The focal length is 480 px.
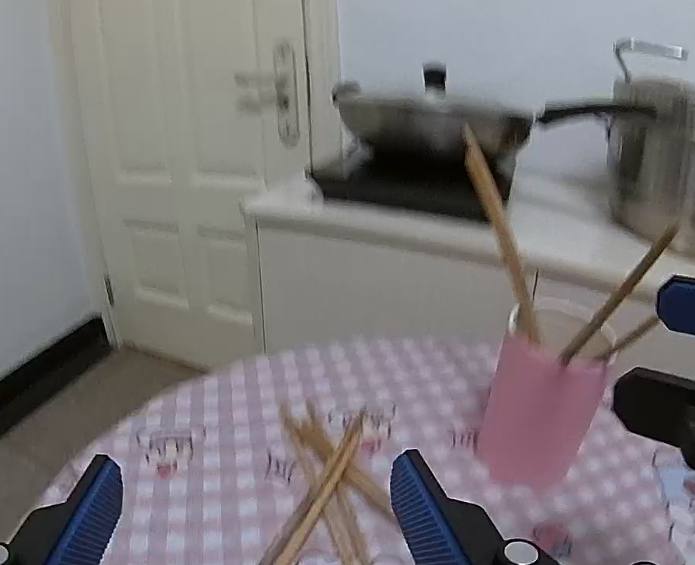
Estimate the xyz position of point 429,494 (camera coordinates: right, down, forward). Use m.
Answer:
(0.019, 0.045, 0.096)

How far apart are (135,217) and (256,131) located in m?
0.549

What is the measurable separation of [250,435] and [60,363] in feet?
5.022

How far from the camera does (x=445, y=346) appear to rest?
1.553 ft

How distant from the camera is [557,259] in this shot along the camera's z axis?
52.6cm

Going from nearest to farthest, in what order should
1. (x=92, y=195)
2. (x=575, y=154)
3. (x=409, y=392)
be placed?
(x=409, y=392) → (x=575, y=154) → (x=92, y=195)

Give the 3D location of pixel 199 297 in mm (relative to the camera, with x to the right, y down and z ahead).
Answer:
(-463, 42, 1460)

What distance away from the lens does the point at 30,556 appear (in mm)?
61

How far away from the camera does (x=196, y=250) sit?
54.39 inches

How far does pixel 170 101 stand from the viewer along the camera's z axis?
1.198 meters

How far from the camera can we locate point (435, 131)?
631 mm

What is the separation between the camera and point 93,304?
1646 millimetres

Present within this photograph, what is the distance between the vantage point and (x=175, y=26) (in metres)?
1.093

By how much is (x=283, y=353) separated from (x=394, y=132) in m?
0.370

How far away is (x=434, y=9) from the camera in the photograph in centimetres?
88.2

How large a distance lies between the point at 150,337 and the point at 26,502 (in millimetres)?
774

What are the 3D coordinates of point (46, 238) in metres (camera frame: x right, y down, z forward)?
(-1.006, -0.173, 1.396)

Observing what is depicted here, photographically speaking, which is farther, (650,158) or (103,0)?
(103,0)

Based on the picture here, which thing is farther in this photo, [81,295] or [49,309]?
[81,295]

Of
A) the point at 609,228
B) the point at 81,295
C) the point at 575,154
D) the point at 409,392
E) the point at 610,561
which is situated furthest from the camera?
the point at 81,295

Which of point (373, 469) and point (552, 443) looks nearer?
point (552, 443)

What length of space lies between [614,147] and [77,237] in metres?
1.636

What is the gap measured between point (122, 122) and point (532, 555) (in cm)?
149.9
